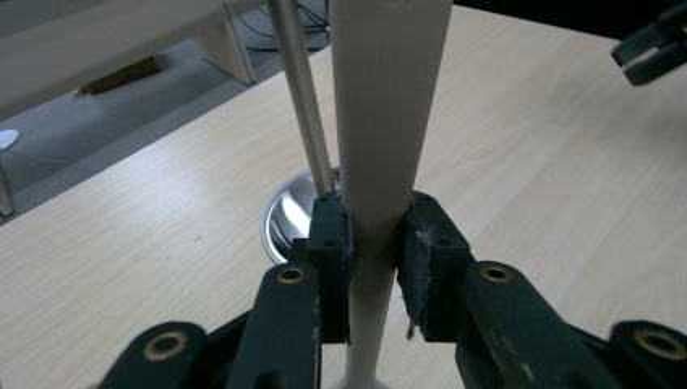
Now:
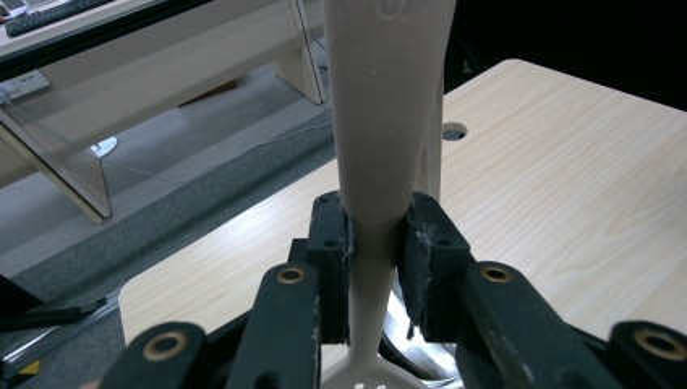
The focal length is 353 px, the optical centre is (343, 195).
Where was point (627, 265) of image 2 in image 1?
[523, 150]
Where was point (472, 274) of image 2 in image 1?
on the gripper
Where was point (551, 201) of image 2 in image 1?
[455, 108]
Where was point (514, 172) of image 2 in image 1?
hidden
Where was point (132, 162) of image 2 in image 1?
[39, 155]
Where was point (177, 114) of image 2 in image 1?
[92, 102]
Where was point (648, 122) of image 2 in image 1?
[540, 40]
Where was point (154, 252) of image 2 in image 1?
hidden
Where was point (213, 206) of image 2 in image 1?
hidden
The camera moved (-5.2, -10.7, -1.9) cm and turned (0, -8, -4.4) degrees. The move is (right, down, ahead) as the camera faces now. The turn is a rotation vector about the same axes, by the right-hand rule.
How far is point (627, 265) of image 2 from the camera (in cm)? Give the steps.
Match in image 1: (523, 150)
Lens distortion: small
Corrected for the turn = (523, 150) rotated by (0, 8, 4.4) degrees = (594, 163)
Parallax in y = 163 - 265 = -102 px
Pixels from centre = 163 - 195 = -32 px
Depth = (focal length * move down - pixels from centre * move ahead) / parallax = (353 * (-10.7) - (-32) * (-1.9)) / (-102) = (-3777.1 - 60.8) / (-102) = -3837.9 / (-102) = 37.6 cm
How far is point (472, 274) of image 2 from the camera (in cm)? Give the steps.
Match in image 1: it moves with the camera, so can't triangulate
Estimated depth ~ 7.2 cm
